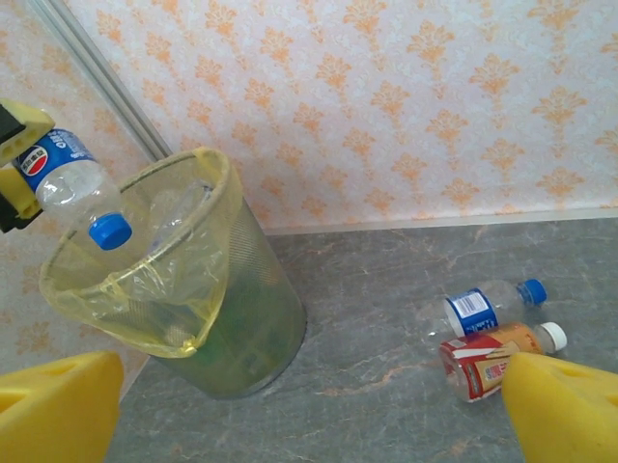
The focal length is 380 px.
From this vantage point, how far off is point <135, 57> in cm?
Approx. 67.0 centimetres
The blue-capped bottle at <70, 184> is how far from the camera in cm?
Approx. 31.2 centimetres
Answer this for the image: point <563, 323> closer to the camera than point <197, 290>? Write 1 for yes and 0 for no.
0
